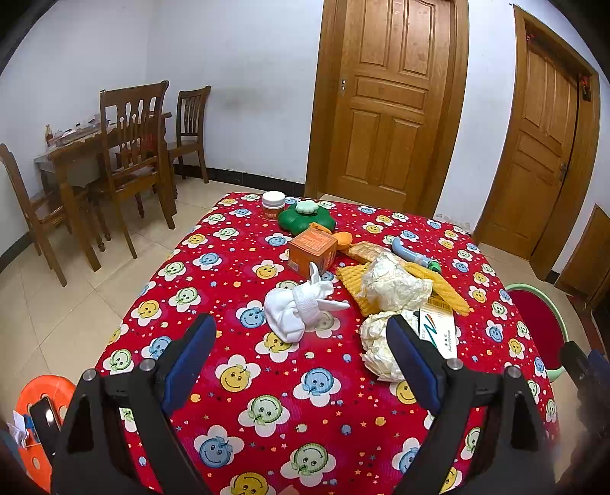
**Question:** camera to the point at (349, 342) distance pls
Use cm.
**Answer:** 22.4 cm

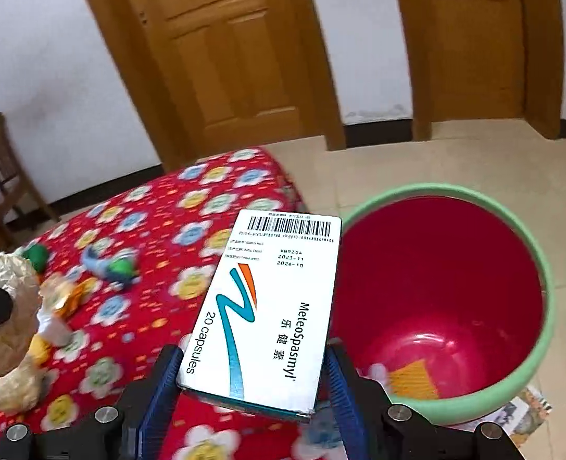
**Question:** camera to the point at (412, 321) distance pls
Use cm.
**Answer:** 43.1 cm

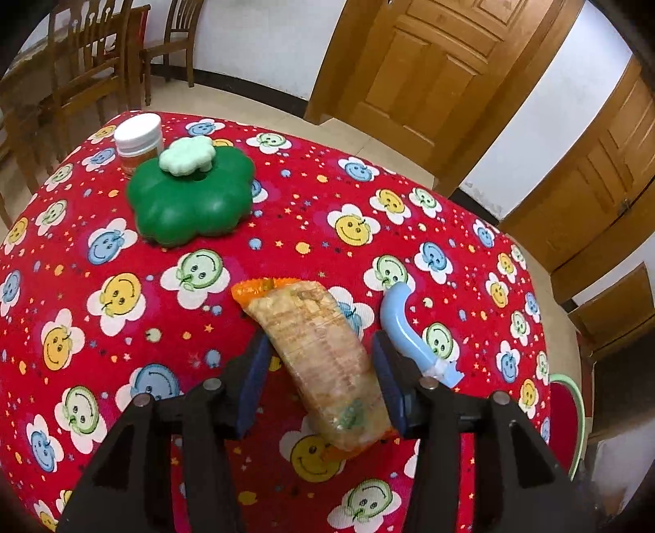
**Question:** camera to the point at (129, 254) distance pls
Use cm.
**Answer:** 12.2 cm

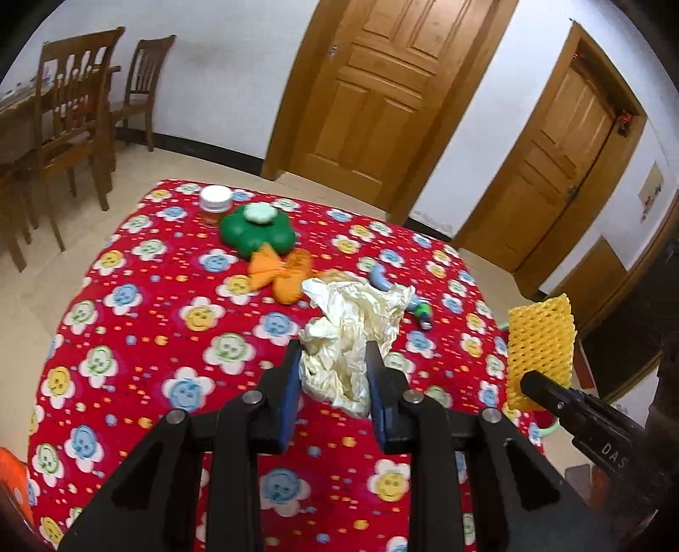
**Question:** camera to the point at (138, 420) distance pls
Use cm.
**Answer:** 13.1 cm

